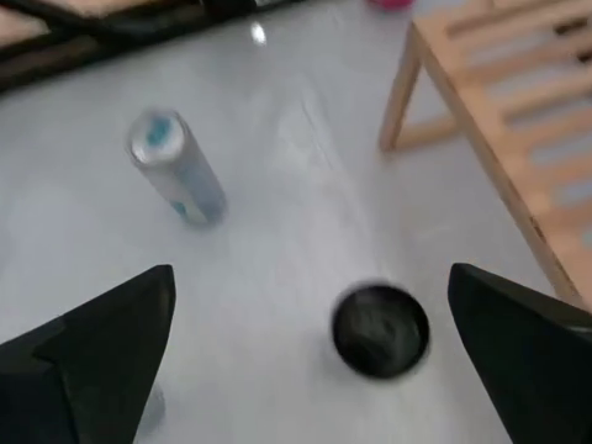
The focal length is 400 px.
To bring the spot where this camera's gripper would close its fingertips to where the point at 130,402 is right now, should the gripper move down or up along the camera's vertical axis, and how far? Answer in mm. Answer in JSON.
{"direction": "down", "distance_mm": 19}

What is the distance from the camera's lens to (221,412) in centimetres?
35.6

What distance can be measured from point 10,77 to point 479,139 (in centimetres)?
55.3

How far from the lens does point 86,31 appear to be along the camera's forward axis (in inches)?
18.11

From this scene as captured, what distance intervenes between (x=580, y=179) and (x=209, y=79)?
15.85 inches

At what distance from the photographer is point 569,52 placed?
0.271 meters

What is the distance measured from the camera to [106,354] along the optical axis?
0.070m

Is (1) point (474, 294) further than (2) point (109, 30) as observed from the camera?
No

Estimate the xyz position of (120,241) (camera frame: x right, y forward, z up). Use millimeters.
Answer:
(-190, 421, -21)

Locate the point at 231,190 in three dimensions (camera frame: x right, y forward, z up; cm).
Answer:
(-7.2, 43.6, 3.4)

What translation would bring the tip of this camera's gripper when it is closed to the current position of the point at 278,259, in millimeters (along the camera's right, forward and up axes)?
(-23, 296, -19)

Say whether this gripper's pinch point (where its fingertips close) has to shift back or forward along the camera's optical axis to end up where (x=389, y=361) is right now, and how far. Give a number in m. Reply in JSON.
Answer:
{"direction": "forward", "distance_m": 0.111}

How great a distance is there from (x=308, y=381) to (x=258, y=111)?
0.990ft

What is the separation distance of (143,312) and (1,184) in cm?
49.1

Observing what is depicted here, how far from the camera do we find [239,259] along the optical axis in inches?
16.04

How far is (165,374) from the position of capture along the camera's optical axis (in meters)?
0.370

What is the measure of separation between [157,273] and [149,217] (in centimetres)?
35.5

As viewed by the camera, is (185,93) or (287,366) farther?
(185,93)

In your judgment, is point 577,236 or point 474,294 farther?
point 577,236

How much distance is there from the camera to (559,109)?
25.8 centimetres

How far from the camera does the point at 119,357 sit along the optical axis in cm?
7.4

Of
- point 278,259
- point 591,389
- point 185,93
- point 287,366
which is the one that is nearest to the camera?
point 591,389

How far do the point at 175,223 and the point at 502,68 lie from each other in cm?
32.5

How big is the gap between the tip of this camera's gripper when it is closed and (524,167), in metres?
0.197

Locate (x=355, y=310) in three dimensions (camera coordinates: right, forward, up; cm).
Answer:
(3.4, 23.3, -5.1)

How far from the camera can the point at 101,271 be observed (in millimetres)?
409

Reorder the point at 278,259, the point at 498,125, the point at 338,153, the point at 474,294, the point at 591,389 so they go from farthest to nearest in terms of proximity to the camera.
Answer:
the point at 338,153, the point at 278,259, the point at 498,125, the point at 474,294, the point at 591,389
